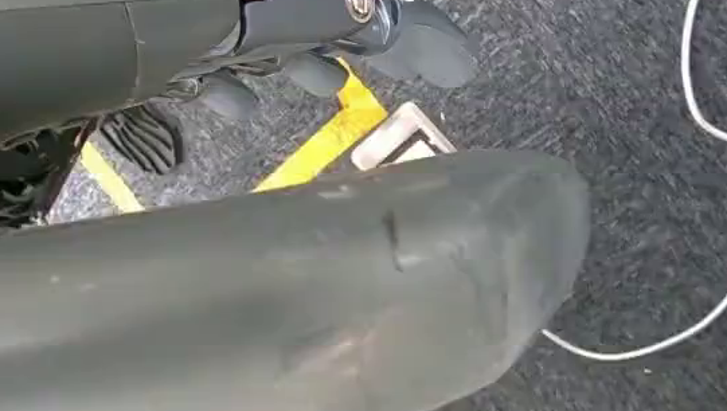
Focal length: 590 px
Give me the direct distance from point column 724, row 70 to point column 586, row 384. (Unit: mm) -> In the real scene, point column 724, row 70 and point column 586, row 384 are separated by 458 mm, point to point.
Give me the direct distance from point column 712, row 234 to point column 38, row 171. (Unit: mm) -> In the real scene, point column 712, row 234 and point column 38, row 171 are separated by 748 mm, point to point.
Give me the direct distance from point column 85, row 173 to point column 2, row 196. (Unit: mm) -> In the real scene, point column 85, row 173 and point column 2, row 196 are separated by 585 mm, point to point.
